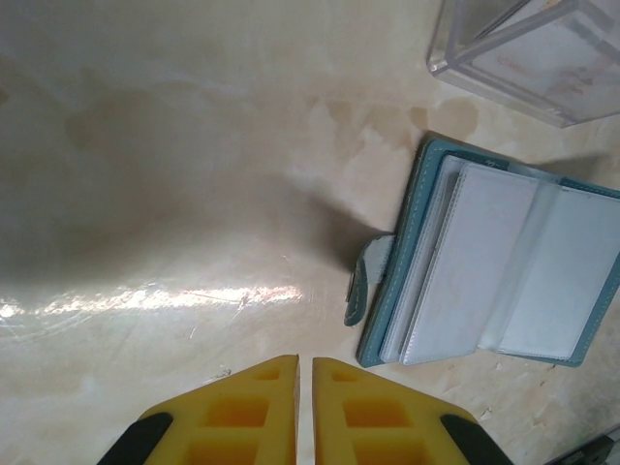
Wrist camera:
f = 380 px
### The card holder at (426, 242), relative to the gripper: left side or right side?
Right!

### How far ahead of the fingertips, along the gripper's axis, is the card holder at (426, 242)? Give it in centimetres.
Approximately 7.3 centimetres.

